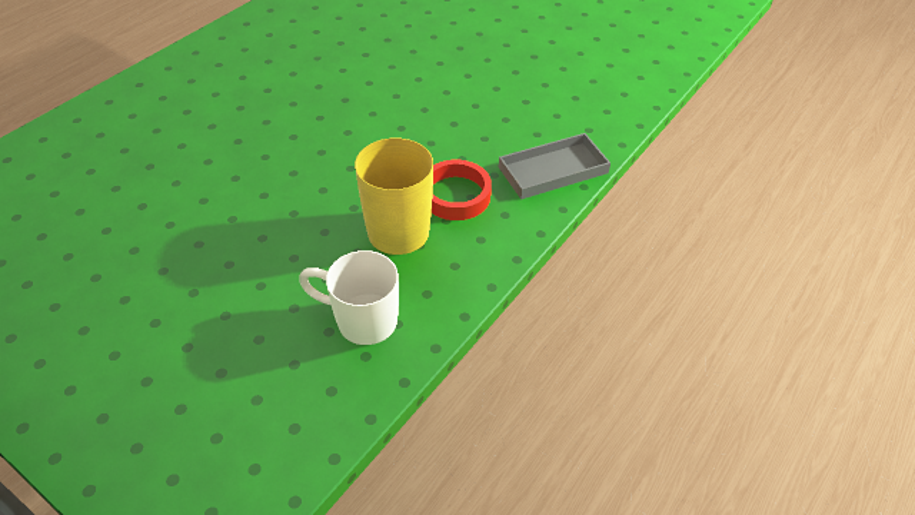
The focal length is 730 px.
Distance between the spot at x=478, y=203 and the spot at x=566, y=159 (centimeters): 17.3
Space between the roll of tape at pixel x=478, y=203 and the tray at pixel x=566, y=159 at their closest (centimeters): 3.2
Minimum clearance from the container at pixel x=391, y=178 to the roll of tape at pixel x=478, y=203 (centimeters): 1.3
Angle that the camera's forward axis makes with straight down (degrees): 41
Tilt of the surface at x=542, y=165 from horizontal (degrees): 0
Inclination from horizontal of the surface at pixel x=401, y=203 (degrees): 88
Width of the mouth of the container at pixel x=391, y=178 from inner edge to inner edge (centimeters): 9.0
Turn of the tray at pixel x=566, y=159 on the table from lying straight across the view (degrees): 24
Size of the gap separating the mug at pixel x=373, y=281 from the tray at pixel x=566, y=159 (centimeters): 24.5
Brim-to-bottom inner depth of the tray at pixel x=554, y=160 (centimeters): 1.6
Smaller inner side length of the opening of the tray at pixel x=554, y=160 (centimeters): 6.6
